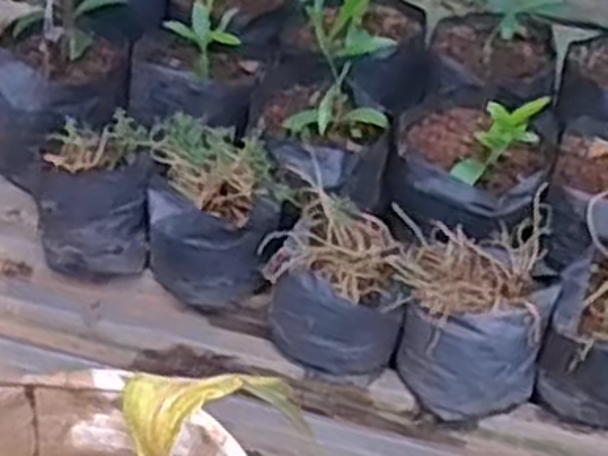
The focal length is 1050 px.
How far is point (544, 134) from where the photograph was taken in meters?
1.051

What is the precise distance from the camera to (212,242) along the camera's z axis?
0.990m

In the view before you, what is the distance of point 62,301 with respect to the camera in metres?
1.041

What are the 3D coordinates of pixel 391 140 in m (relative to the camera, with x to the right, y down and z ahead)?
(0.086, -0.085, 1.060)

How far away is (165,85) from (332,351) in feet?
1.058

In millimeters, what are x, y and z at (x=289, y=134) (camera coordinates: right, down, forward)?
(-15, -90, 1041)

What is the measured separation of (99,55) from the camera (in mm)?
1159

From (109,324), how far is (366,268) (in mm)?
262

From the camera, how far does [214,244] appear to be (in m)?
0.989

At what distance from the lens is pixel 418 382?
0.971 meters

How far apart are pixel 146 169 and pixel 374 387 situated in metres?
0.306

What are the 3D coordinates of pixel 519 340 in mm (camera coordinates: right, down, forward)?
(184, 97, 913)

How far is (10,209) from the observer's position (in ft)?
3.823

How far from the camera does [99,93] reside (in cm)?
109.1

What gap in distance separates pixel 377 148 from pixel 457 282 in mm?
179

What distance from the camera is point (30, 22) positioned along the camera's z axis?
1131 mm
